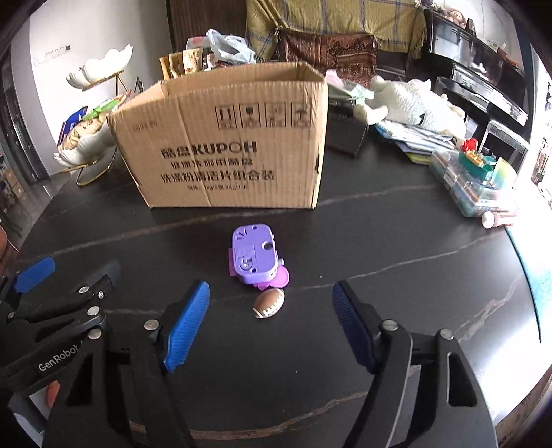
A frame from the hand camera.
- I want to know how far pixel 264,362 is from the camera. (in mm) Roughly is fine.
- 149 mm
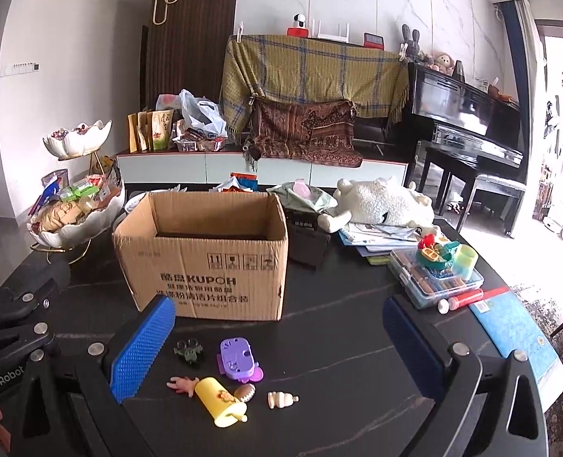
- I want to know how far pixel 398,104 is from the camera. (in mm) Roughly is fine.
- 1426 mm
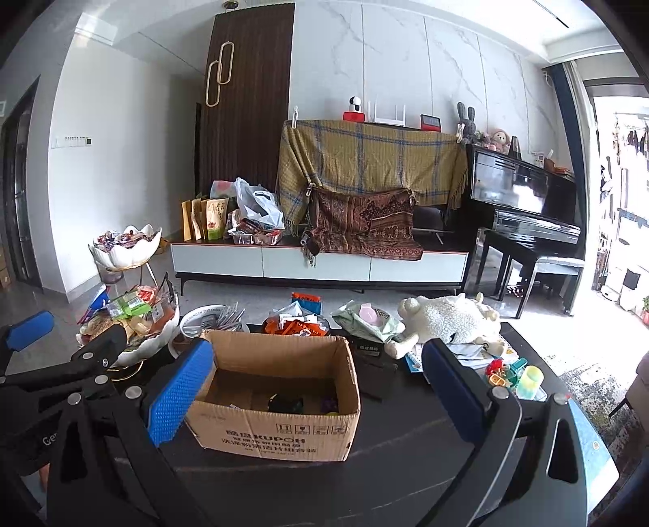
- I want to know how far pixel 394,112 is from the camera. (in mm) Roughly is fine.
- 1500 mm
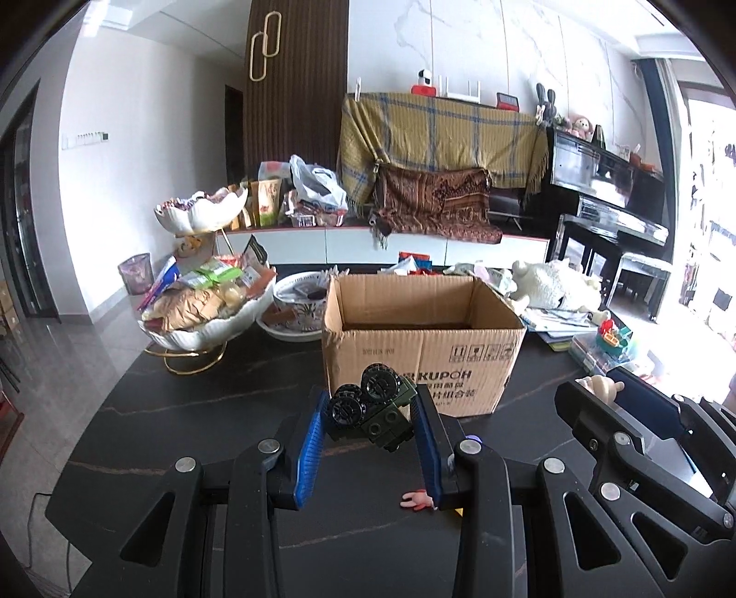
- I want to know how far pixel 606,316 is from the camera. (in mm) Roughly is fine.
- 501 mm
